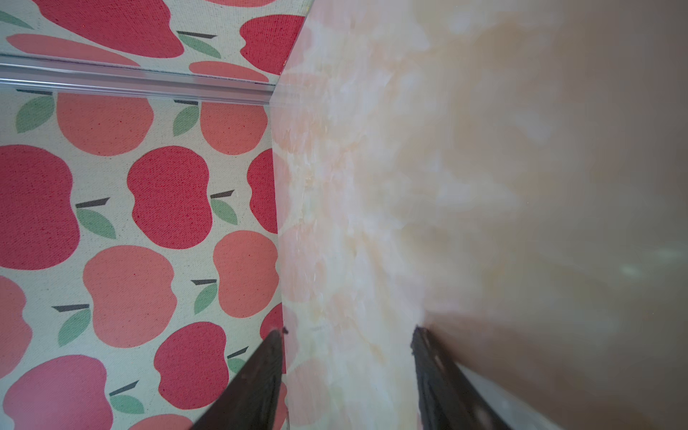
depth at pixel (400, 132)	0.102 m
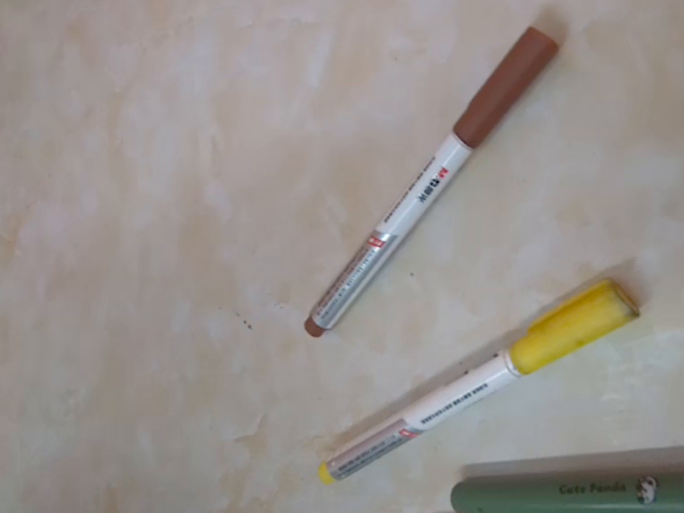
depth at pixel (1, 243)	0.489 m
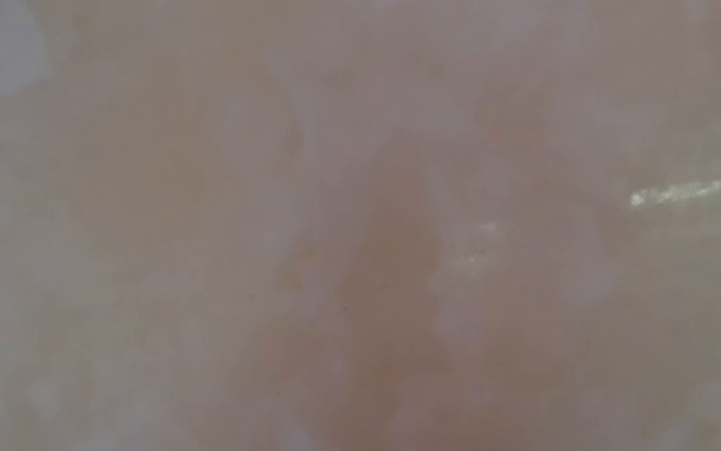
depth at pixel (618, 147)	0.082 m
